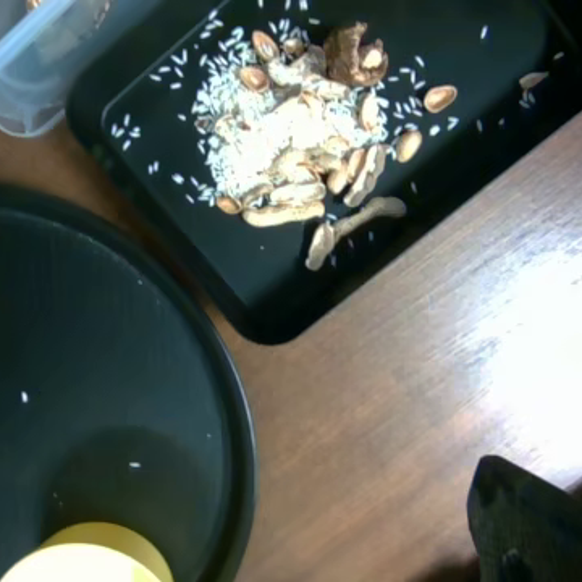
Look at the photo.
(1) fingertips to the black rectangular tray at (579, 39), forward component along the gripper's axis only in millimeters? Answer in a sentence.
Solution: Only counting the approach direction, the black rectangular tray is forward of the fingertip plane by 262 millimeters.
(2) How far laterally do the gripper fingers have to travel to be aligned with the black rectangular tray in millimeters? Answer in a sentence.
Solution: Lining my fingers up with the black rectangular tray takes a sideways move of 207 millimeters right.
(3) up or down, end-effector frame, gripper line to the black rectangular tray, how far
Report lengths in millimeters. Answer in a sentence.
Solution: In the tool frame, the up-or-down offset from the tool line to the black rectangular tray is 78 millimeters up.
